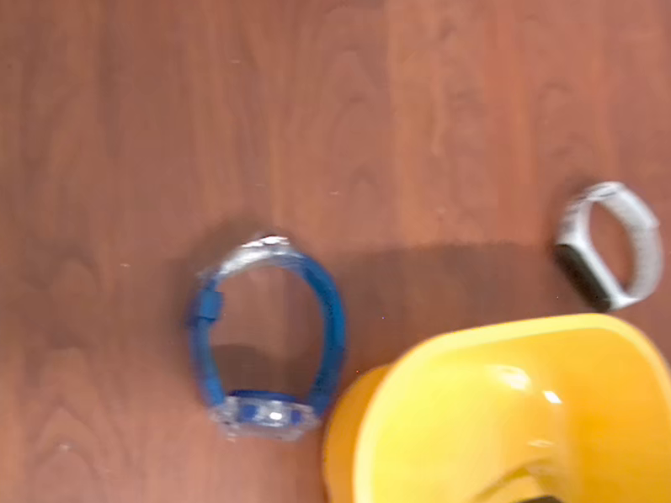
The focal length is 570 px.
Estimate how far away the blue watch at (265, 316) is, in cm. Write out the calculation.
True span ≈ 7.7 cm
Edges: (256, 238), (279, 438)
Span in the image = √((279 - 256)² + (438 - 238)²) = 201 px
Distance = focal length × true span / span in the image = 570 × 7.7 / 201 = 21.8 cm
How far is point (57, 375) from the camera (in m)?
0.221
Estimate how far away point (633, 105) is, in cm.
36.0
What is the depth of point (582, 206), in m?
0.316
